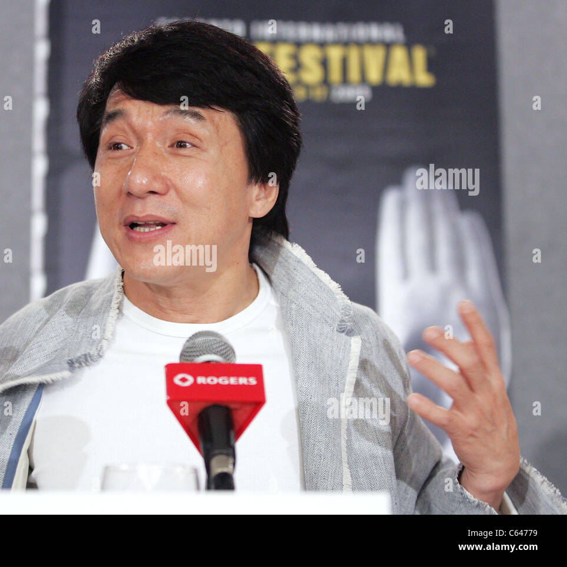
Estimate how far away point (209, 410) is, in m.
1.41
